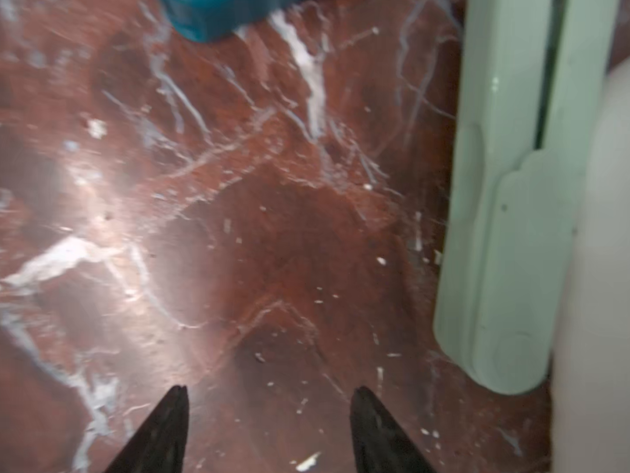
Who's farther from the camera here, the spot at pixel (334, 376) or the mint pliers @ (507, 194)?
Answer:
Farther: the spot at pixel (334, 376)
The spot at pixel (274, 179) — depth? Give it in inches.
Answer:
Estimated at 4.6 inches.
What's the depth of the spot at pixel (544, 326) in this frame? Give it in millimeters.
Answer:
Roughly 128 millimeters.
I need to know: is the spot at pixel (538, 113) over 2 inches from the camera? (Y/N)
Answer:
Y.
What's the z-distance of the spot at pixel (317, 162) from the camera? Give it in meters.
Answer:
Maybe 0.121 meters.
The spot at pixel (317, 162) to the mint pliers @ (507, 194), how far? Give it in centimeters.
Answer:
6.7 centimeters or so.
